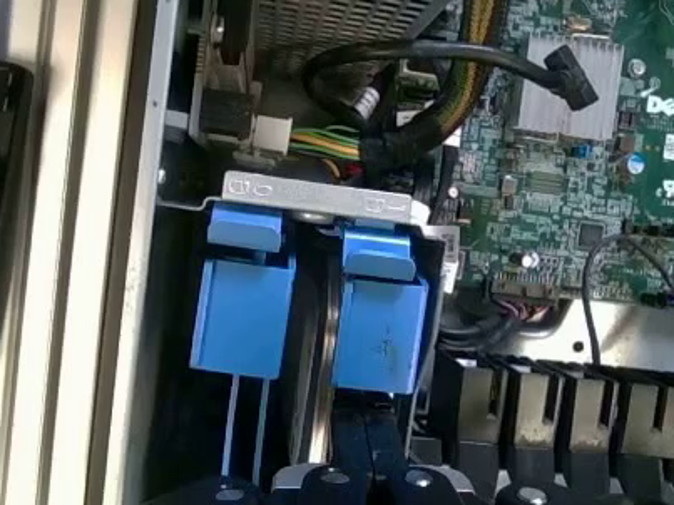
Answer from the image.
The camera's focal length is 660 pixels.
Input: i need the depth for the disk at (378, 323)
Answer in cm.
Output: 15.6 centimetres
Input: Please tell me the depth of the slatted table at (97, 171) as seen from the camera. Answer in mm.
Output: 295 millimetres
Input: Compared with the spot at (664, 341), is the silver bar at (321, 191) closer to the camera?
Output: yes
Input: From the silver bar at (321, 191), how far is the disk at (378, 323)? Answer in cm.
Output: 3.4 centimetres
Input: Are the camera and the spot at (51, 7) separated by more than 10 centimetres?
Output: yes
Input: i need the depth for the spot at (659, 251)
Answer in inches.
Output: 12.4 inches
